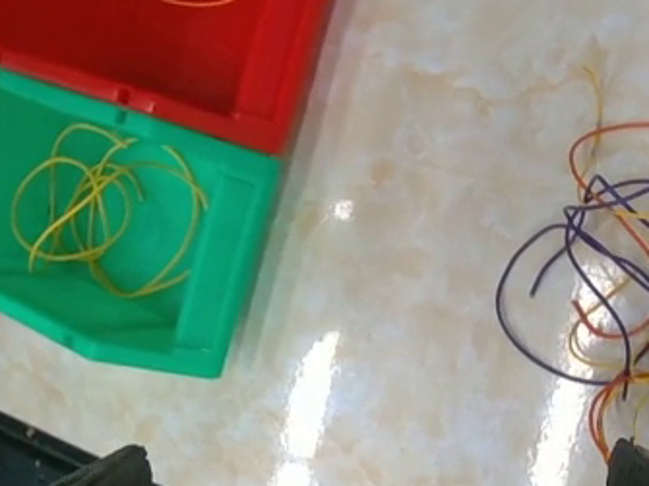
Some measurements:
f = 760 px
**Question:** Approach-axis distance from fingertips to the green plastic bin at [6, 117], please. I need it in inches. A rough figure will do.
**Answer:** about 12 in

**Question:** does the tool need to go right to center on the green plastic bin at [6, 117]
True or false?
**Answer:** false

